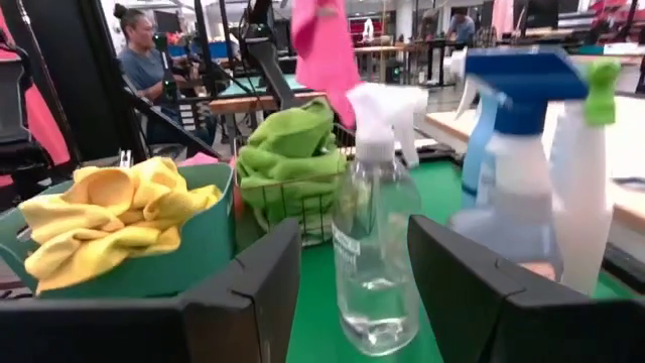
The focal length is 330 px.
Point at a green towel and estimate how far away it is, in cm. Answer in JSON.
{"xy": [292, 161], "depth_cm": 43.9}
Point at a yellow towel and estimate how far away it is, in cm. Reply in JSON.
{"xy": [108, 222], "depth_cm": 38.1}
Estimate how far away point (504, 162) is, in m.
0.256
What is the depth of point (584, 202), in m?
0.310
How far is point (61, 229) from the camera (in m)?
0.371
